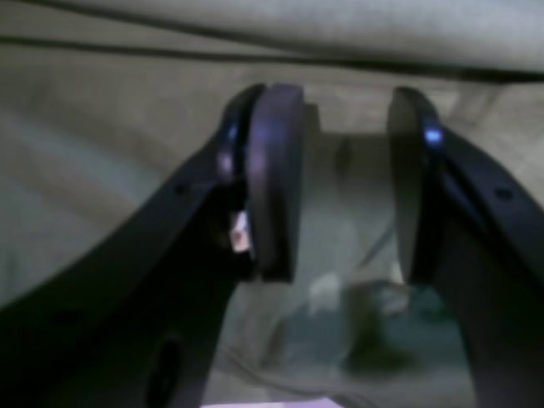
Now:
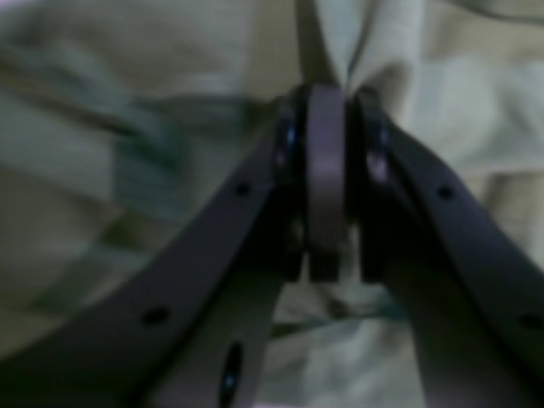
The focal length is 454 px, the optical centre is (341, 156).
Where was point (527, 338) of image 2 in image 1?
on the gripper
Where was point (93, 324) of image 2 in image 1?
on the gripper
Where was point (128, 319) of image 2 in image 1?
on the gripper
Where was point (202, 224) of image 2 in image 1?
on the gripper
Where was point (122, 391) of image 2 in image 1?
on the gripper
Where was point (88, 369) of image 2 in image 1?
on the gripper
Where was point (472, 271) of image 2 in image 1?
on the gripper
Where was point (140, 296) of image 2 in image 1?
on the gripper
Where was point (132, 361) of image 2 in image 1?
on the gripper
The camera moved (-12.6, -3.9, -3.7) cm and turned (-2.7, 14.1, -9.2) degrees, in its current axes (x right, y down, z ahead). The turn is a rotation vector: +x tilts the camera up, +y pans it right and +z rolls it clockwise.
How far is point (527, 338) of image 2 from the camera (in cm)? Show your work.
Match in image 1: it moves with the camera, so can't triangulate
Estimated depth ≈ 5.3 cm
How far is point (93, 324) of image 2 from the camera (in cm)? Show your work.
Match in image 1: it moves with the camera, so can't triangulate
Estimated depth ≈ 5.5 cm
